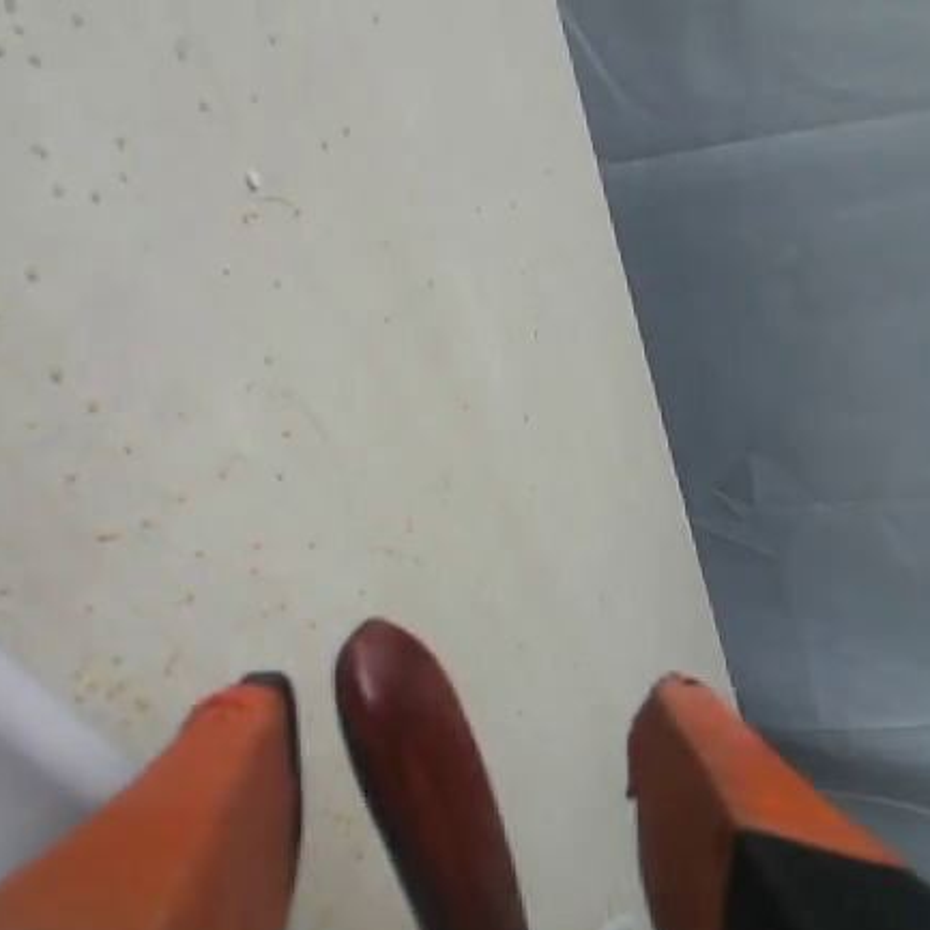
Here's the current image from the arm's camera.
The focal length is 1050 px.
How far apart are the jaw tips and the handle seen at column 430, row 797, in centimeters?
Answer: 1.8 centimeters
